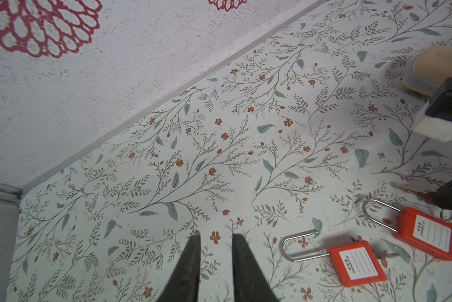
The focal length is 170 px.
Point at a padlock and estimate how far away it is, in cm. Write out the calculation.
Location: (417, 230)
Endpoints: (404, 242), (417, 210)
Size in pixels = √((417 - 404)² + (242 - 210)²) = 35 px
Real size ≈ 4.0 cm
Distance from the camera = focal length · real size / size in pixels = 170 · 4.0 / 35 = 19.4 cm
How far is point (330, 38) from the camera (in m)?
0.416
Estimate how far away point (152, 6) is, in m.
0.357
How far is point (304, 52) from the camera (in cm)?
41.6
